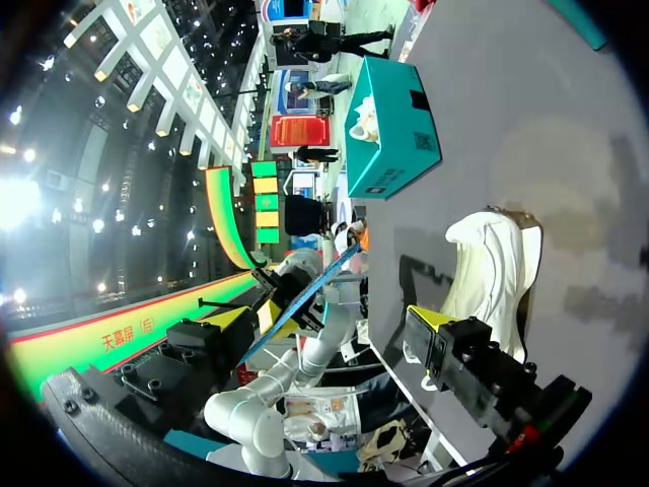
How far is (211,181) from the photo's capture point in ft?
22.62

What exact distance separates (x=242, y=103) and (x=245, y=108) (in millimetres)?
249

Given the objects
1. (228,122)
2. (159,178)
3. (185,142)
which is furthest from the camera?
(228,122)

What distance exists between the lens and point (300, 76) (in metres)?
6.83

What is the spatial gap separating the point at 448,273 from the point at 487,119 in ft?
0.98

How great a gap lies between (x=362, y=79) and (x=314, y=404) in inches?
62.21

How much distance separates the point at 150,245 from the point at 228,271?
12.728ft

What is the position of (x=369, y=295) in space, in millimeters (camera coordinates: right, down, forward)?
(200, 289, 967)

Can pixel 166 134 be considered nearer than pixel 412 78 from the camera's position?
No

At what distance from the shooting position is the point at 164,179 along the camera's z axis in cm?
503.2

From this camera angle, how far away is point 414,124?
1.262ft

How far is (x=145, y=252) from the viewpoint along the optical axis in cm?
444.5

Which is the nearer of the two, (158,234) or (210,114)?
(158,234)

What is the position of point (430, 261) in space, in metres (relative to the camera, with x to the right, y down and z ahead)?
(0.239, 0.063, 0.454)

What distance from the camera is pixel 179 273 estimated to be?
5.86 metres

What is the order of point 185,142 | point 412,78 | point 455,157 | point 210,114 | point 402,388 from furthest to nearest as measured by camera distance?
point 210,114 > point 185,142 > point 402,388 > point 412,78 > point 455,157

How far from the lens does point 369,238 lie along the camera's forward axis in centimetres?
96.1

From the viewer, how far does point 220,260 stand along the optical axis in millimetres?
7881

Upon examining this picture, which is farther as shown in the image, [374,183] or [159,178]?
[159,178]

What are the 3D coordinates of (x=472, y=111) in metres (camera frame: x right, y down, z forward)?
(0.251, -0.212, 0.264)

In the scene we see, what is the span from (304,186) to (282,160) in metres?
1.44

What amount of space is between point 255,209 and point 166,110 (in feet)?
16.57

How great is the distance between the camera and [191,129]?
546.9 centimetres
